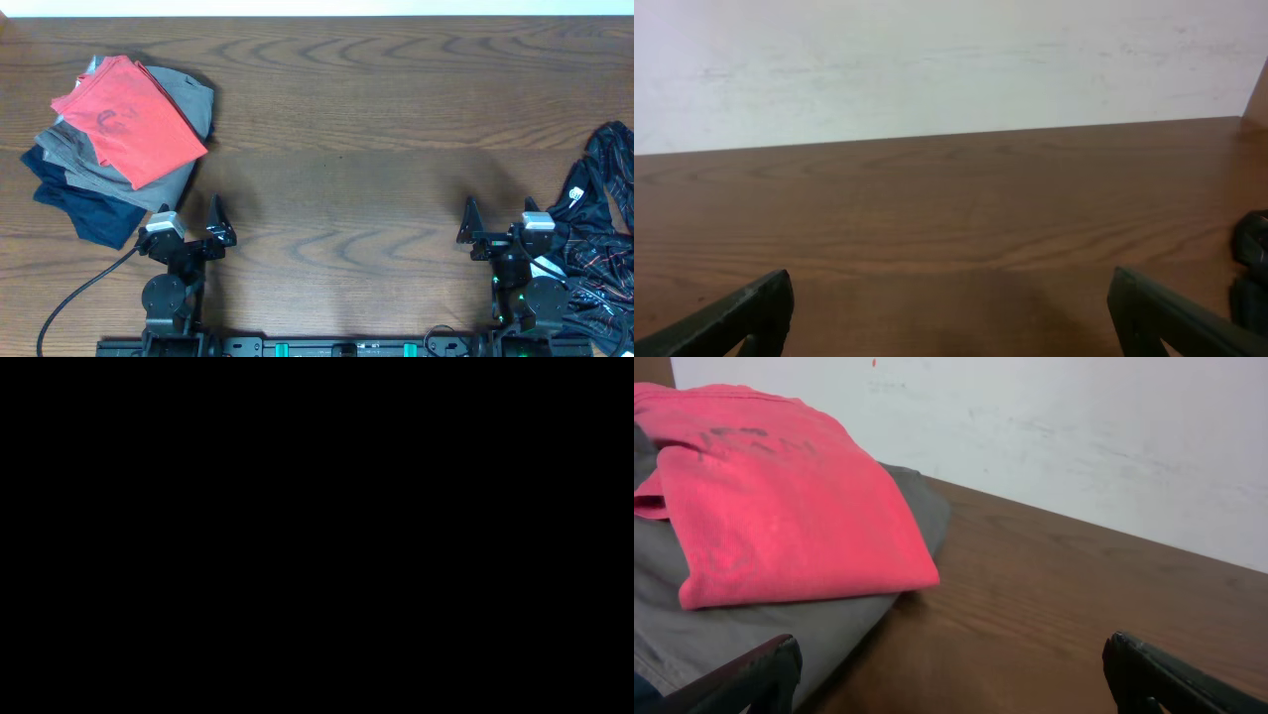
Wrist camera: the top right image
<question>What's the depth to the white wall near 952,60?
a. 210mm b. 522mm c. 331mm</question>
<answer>b.</answer>
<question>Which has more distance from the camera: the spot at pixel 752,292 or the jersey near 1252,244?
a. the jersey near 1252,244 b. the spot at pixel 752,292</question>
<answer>a.</answer>
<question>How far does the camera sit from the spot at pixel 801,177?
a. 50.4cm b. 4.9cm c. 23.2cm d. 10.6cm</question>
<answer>a.</answer>
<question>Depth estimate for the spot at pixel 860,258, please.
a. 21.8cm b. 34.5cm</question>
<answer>b.</answer>
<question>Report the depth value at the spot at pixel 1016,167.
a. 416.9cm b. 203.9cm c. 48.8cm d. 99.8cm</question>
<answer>c.</answer>
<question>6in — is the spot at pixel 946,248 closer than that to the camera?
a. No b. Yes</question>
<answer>a.</answer>
